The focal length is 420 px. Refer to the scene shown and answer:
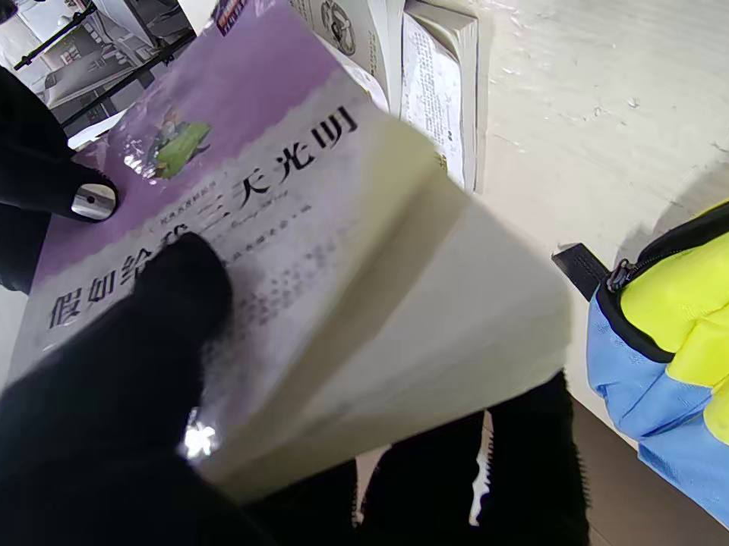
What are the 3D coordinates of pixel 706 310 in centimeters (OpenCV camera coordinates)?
(12.9, 1.4, 17.2)

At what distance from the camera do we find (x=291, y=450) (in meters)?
0.076

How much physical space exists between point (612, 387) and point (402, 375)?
248mm

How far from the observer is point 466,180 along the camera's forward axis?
1.124ft

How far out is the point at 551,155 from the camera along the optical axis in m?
0.270

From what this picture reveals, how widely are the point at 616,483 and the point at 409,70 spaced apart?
1.487 feet

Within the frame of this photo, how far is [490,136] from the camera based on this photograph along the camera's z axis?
0.301m

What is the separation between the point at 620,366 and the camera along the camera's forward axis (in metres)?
0.248

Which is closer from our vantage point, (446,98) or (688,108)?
(688,108)

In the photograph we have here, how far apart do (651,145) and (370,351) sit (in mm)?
207

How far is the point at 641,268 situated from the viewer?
0.716 ft

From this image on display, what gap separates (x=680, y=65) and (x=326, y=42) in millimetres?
233

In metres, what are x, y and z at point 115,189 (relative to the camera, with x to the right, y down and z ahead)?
(-0.104, -0.035, 0.163)

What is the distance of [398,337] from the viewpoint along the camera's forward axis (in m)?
0.081

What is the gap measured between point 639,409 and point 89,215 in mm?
307

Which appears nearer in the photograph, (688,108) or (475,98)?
(688,108)

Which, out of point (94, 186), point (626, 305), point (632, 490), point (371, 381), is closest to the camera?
point (371, 381)

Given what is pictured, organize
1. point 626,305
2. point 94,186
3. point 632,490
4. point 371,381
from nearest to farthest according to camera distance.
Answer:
point 371,381 → point 94,186 → point 626,305 → point 632,490

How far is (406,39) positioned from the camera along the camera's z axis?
0.917ft

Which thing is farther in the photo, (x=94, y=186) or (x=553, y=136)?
(x=553, y=136)

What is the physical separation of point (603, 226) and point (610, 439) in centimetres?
31.4

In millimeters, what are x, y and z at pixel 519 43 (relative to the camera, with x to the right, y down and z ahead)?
(83, -124, 238)

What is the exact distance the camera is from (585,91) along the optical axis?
22.4 centimetres
